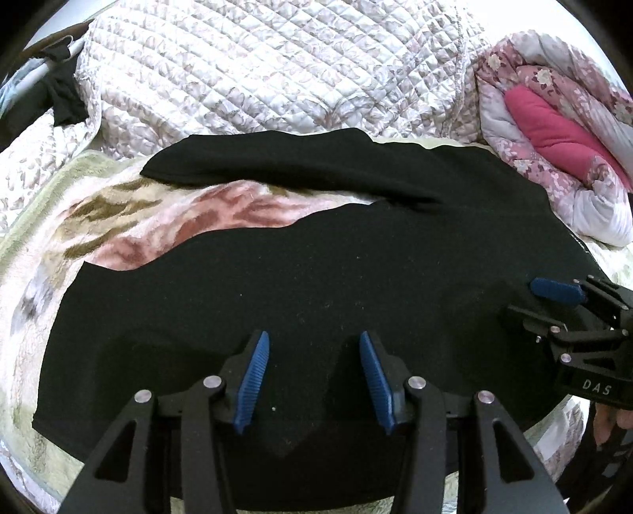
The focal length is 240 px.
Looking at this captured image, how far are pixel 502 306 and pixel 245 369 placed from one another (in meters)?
0.168

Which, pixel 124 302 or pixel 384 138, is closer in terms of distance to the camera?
pixel 124 302

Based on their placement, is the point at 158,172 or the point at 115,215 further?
the point at 158,172

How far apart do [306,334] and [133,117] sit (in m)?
0.486

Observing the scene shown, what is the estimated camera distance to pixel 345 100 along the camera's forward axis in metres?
0.356

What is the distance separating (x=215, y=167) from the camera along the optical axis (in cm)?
24.9

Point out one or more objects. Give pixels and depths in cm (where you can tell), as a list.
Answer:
- quilted white bedspread (276, 67): 31.6 cm
- floral blanket (131, 221): 20.2 cm
- rolled pink floral duvet (554, 126)

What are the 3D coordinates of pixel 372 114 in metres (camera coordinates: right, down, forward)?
(0.117, -0.305, 0.388)

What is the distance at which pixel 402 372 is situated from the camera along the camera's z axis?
0.081 metres

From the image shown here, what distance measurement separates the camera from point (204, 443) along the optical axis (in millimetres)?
47

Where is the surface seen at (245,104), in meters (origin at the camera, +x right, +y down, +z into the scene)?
(-0.116, -0.292, 0.339)

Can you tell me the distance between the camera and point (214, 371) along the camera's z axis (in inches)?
4.28

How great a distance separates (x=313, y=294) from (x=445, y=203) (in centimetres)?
17.5

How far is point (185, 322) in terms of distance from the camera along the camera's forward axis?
12.5cm

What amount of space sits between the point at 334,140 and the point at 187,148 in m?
0.194

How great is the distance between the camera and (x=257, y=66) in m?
0.309

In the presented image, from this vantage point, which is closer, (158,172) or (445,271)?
(445,271)

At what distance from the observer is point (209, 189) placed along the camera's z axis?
0.251 metres
